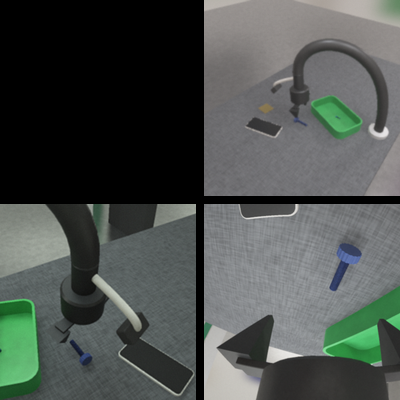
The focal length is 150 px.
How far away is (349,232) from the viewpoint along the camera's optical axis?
0.153m

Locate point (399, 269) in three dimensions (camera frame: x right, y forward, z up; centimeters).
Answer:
(13.4, 16.8, 4.7)

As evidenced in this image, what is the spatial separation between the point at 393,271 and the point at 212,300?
416 mm

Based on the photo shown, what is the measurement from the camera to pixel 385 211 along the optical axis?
0.120m

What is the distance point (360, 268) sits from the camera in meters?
0.187

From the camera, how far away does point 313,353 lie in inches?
18.02

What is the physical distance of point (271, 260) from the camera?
0.213 m

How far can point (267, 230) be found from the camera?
176 mm

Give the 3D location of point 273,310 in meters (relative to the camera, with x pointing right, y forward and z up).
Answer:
(-0.062, 0.314, -0.019)

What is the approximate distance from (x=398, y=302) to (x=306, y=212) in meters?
0.173

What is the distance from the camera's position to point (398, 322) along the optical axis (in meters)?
0.248

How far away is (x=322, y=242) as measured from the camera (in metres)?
0.173

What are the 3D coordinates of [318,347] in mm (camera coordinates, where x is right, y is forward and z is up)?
(45, 409, -131)

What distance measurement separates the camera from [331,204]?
0.440ft
